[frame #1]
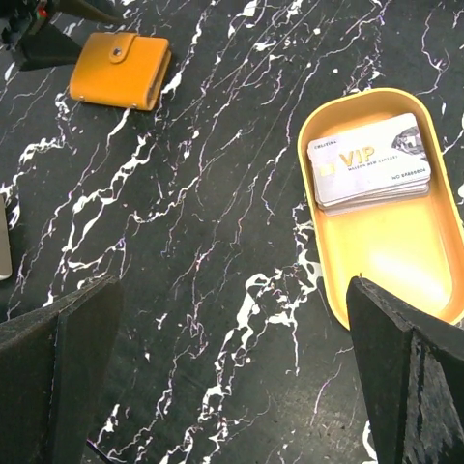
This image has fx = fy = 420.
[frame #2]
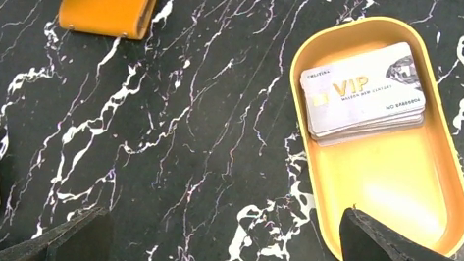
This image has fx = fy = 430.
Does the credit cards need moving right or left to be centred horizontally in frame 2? left
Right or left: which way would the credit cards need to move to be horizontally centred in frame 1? left
